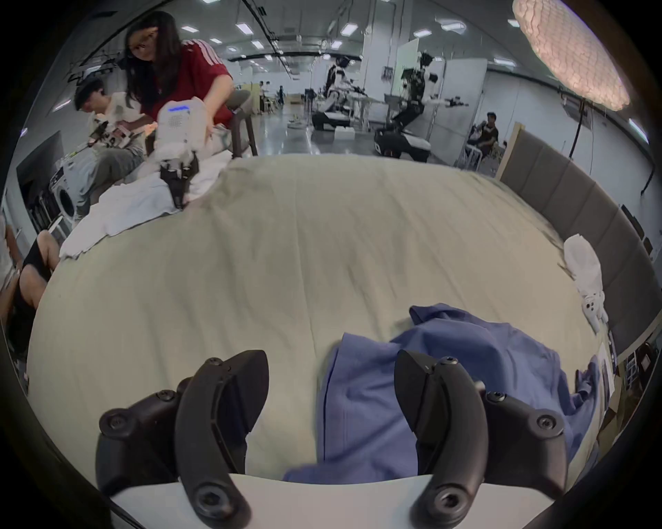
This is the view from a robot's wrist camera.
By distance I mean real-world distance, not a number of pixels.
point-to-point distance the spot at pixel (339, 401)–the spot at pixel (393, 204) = 37.3 cm
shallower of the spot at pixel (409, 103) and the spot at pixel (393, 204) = the spot at pixel (393, 204)
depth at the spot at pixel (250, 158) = 55.1 cm
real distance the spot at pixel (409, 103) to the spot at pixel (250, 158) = 221.9 cm
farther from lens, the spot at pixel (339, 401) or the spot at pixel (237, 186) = the spot at pixel (237, 186)
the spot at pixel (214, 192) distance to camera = 38.8 cm
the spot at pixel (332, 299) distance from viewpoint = 22.6 cm
